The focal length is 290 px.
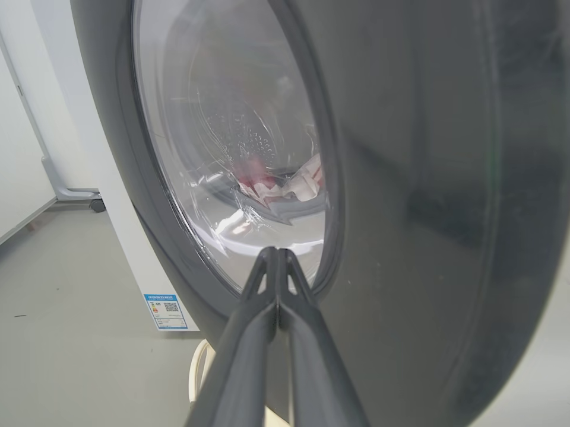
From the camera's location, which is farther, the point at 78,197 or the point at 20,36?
the point at 78,197

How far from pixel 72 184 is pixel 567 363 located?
1560 mm

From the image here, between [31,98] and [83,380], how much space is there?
38.05 inches

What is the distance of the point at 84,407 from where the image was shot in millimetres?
442

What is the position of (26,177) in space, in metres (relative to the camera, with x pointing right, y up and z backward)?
(-0.896, 0.126, -0.976)

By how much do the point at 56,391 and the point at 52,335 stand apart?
0.421 ft

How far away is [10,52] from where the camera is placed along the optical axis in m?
0.874

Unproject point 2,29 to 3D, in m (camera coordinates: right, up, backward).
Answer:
(-0.860, 0.563, -0.842)

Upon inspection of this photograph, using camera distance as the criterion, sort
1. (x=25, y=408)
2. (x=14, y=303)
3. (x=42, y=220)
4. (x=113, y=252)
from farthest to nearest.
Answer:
(x=42, y=220) → (x=113, y=252) → (x=14, y=303) → (x=25, y=408)

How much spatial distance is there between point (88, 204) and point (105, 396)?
0.825 meters

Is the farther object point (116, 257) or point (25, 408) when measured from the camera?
point (116, 257)

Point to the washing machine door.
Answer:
(436, 178)

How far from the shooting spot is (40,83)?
0.924 m

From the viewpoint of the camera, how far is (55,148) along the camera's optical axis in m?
1.044

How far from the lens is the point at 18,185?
3.101 ft

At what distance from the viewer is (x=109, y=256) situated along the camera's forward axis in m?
0.757

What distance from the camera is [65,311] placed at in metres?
0.593

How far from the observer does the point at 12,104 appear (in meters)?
0.909
